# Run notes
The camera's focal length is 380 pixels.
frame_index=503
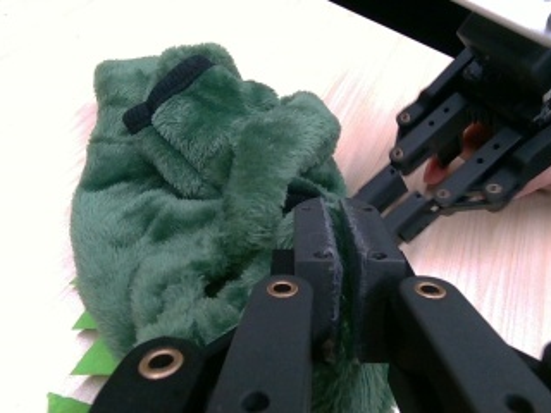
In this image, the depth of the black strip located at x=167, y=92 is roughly 0.183 m.
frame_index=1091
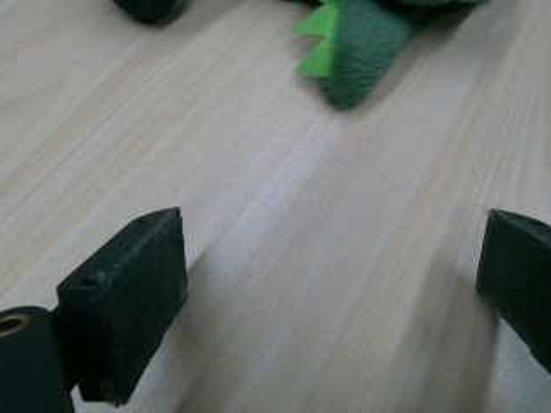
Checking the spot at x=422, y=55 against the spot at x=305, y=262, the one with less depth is the spot at x=305, y=262.
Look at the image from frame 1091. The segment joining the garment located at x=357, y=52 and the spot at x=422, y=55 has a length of 0.037 m.
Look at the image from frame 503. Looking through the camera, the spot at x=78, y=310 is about 0.171 m away.
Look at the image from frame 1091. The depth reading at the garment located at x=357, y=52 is 0.123 m.
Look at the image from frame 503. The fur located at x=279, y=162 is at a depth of 0.150 m.
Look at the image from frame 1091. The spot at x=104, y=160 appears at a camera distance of 0.126 m.
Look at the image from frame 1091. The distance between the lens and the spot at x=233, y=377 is 0.093 m.
